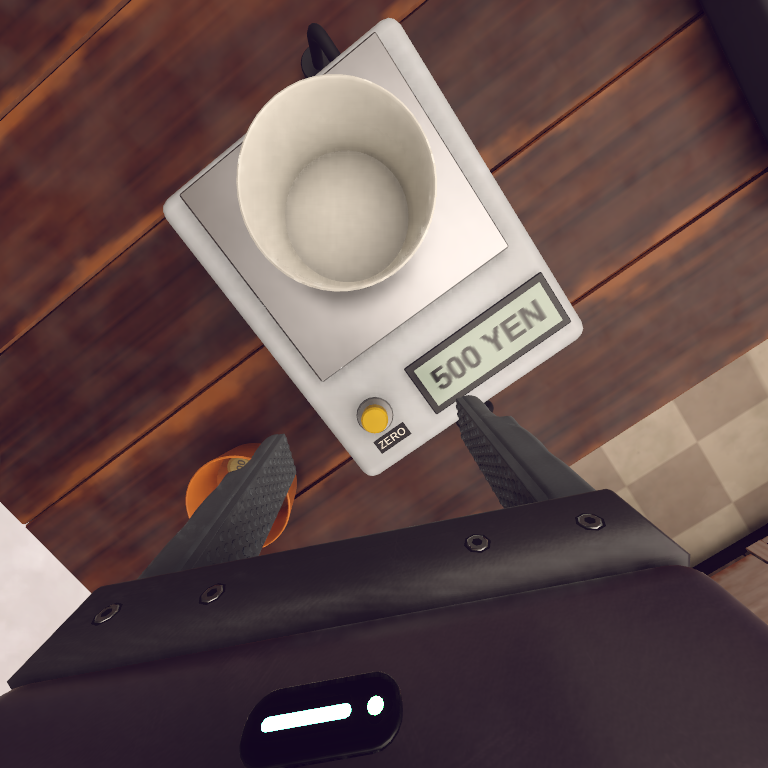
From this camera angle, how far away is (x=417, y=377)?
23.6cm

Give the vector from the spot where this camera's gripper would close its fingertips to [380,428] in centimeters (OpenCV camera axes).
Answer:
(0.3, 0.2, 4.5)

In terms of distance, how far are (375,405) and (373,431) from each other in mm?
17

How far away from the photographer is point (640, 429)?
1276 millimetres

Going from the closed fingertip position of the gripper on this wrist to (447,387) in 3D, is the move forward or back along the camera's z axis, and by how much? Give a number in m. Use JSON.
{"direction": "forward", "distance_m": 0.053}

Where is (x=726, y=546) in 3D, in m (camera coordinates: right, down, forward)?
(1.353, 0.642, 1.362)

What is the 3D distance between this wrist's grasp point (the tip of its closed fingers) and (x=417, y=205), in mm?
130

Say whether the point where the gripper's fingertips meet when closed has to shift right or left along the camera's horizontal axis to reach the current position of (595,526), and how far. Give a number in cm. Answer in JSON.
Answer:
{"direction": "right", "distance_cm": 4.3}

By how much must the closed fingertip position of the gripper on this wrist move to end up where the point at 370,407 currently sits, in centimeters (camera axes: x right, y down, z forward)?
(-0.4, -1.2, 4.5)

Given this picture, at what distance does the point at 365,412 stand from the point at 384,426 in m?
0.016

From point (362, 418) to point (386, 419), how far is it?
0.052ft

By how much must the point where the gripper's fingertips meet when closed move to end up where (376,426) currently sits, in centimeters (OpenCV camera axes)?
(0.0, 0.0, 4.5)

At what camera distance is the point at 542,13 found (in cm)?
27.5

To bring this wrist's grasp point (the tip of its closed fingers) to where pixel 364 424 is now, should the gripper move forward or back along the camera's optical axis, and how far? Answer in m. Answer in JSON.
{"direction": "forward", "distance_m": 0.044}

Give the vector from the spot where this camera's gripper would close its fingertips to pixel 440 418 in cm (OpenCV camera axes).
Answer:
(4.5, -0.3, 6.1)

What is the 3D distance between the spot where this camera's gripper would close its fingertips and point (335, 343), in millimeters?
75

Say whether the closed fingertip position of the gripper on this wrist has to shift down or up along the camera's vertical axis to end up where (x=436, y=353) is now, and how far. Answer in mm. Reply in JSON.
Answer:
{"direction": "up", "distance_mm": 48}

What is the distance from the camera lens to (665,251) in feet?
1.007

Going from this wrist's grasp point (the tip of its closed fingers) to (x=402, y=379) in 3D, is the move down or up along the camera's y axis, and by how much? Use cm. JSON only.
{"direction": "up", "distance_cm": 3.1}

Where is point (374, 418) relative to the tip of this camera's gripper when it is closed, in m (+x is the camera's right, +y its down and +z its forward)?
(-0.001, -0.005, 0.044)
